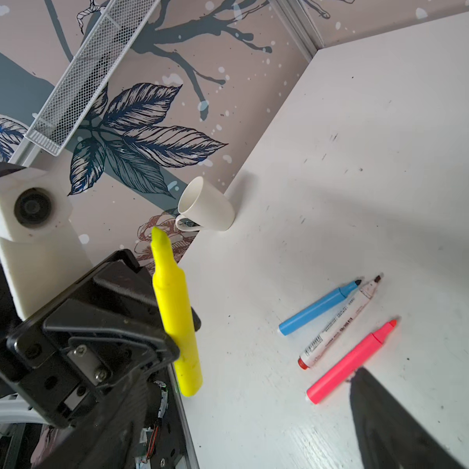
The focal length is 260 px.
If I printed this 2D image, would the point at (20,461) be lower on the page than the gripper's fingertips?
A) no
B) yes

B)

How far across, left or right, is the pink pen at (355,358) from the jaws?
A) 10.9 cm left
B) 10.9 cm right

B)

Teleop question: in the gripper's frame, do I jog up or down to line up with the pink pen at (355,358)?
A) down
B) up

A)

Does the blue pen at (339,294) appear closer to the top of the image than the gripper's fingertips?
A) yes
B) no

A)

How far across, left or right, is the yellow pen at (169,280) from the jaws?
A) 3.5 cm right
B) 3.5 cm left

B)

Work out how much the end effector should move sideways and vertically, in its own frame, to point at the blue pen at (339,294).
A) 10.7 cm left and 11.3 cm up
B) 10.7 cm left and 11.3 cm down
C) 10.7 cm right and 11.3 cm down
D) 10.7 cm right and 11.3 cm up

C)

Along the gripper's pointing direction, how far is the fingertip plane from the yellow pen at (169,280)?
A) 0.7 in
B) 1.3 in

B)

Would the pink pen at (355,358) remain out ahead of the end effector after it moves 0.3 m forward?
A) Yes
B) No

B)

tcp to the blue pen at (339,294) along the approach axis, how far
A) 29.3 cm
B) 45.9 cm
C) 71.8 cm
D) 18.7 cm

D)

